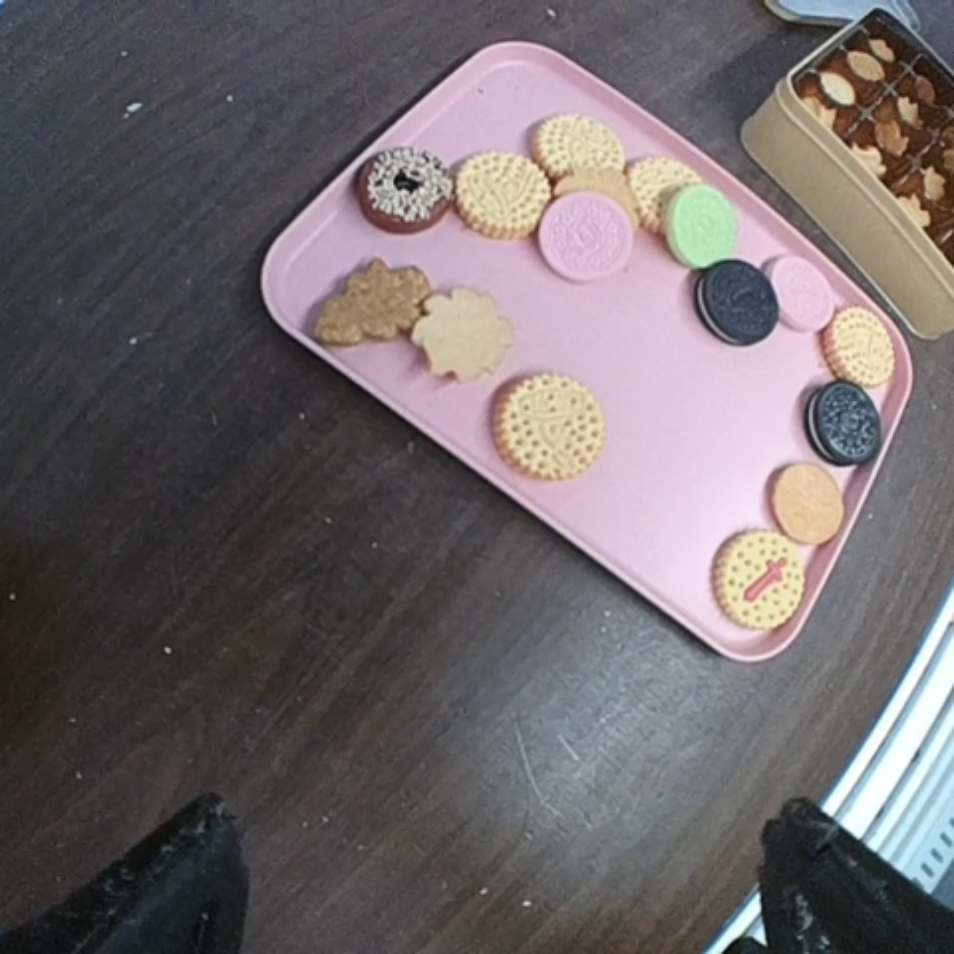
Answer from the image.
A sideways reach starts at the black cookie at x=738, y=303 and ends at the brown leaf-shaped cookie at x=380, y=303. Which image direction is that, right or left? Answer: left
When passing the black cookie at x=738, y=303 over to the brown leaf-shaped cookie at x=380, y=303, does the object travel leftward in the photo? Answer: yes
